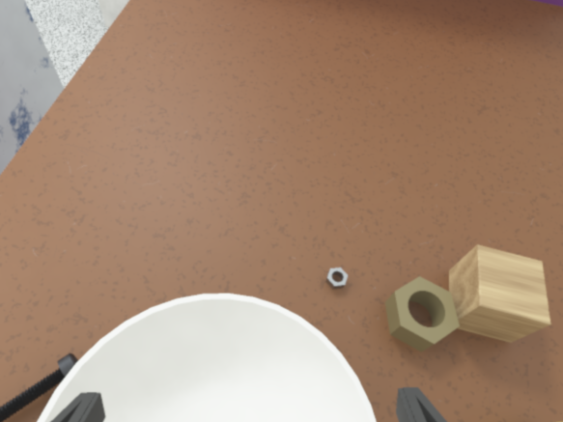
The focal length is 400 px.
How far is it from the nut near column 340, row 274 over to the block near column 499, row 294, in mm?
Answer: 99
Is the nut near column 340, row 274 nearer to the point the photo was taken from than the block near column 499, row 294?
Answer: no
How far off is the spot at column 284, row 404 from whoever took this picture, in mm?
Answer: 230
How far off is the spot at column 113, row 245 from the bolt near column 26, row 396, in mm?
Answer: 100
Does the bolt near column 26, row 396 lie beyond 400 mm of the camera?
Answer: no
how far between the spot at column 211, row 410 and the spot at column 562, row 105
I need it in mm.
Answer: 441
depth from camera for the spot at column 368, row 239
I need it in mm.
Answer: 303
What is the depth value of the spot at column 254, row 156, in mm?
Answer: 336
